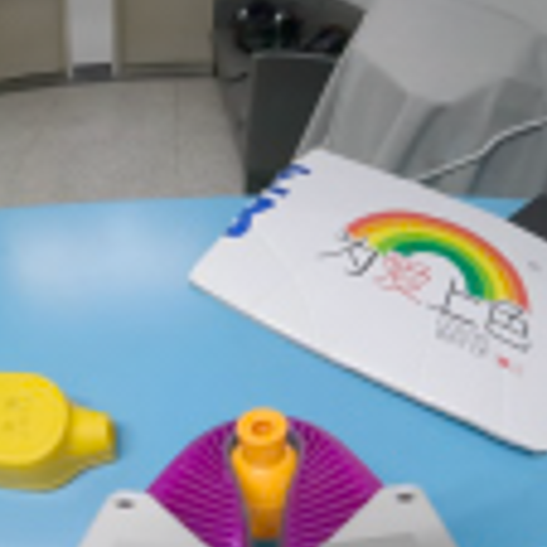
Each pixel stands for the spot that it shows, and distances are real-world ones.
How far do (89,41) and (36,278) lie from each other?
3276 millimetres

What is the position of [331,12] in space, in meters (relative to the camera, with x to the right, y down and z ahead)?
(0.358, -1.517, 2.119)

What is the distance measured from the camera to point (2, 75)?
8.950ft

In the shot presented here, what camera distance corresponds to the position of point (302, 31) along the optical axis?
233.1cm

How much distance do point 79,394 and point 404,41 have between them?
0.83 metres

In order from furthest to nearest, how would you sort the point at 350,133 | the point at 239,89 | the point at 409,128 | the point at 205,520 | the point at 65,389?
the point at 239,89 → the point at 350,133 → the point at 409,128 → the point at 65,389 → the point at 205,520

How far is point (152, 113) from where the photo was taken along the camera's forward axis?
2.47 meters

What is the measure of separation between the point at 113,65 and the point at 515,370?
133.63 inches

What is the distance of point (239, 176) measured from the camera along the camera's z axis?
79.12 inches

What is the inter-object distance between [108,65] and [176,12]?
26.92 inches

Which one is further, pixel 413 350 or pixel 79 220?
pixel 79 220

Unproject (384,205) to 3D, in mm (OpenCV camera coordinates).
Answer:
(100, -60, 366)

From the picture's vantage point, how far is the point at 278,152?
5.356ft

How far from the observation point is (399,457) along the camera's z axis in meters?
0.21

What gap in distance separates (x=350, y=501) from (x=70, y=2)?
350.5 centimetres

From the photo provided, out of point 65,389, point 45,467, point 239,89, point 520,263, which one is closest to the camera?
point 45,467

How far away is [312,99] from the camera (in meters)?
1.49

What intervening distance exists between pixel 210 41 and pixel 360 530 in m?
3.53

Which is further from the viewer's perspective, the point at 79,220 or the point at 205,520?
the point at 79,220

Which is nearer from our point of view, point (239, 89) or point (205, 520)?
point (205, 520)

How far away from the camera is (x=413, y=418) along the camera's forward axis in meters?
0.23

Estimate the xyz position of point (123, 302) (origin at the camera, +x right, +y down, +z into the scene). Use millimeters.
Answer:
(-99, 20, 268)

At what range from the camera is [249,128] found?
1.54m
